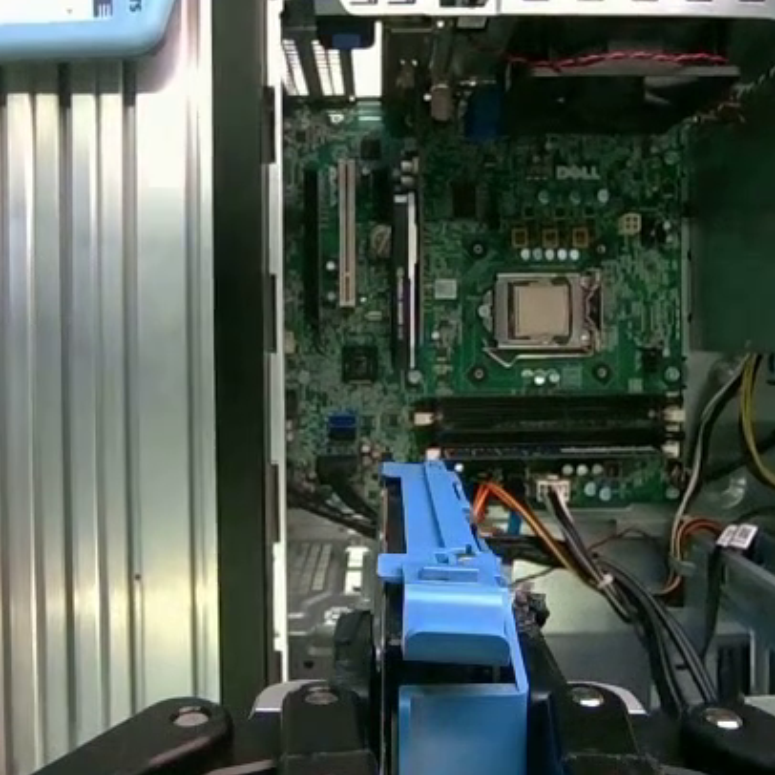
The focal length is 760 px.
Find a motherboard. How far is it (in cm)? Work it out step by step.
Location: (483, 319)
Opposite edges: (484, 138), (484, 478)
Size in pixels = 478 - 138 = 340 px
Actual size: about 20.2 cm
Distance = focal length * actual size / size in pixels = 760 * 20.2 / 340 = 45.2 cm
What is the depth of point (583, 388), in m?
0.46
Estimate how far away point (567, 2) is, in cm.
29.7
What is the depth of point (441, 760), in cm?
12.5
